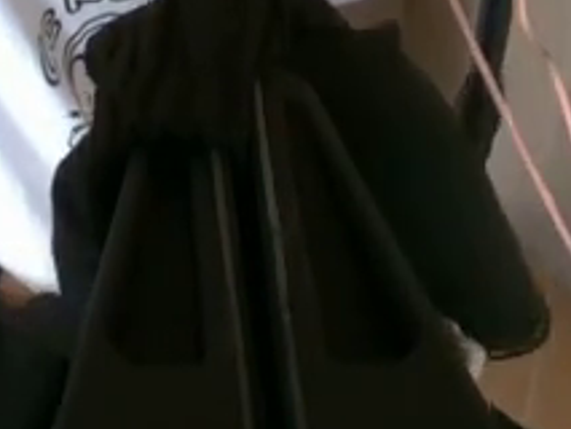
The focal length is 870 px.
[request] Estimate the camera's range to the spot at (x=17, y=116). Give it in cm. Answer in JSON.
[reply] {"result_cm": 65.9}
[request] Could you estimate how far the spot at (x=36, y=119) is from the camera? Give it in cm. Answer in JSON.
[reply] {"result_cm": 66.4}
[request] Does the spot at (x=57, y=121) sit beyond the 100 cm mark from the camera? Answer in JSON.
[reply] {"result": false}
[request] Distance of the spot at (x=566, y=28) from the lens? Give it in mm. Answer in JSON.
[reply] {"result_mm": 893}
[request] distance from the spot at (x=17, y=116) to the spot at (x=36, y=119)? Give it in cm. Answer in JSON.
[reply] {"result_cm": 1.5}
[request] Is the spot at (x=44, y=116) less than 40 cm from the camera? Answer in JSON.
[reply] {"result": false}
